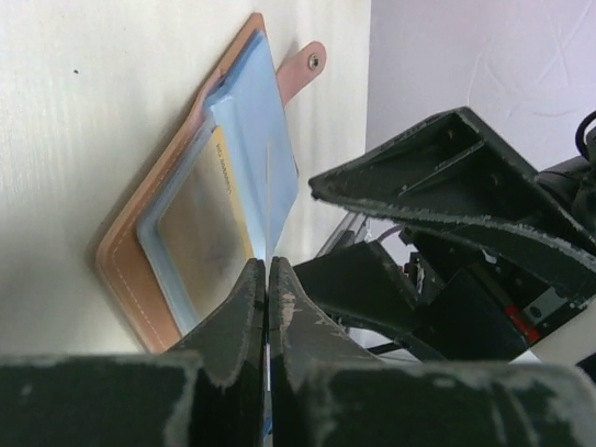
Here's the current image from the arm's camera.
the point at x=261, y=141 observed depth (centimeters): 22
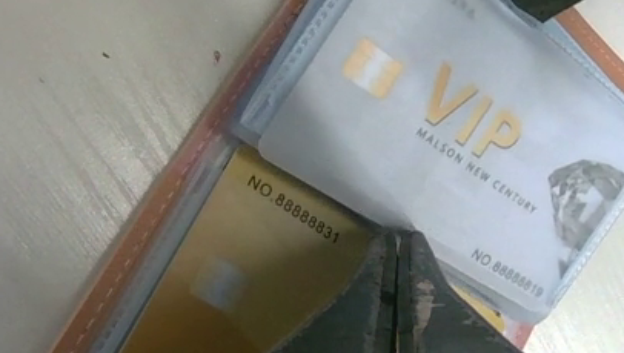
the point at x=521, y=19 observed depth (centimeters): 17
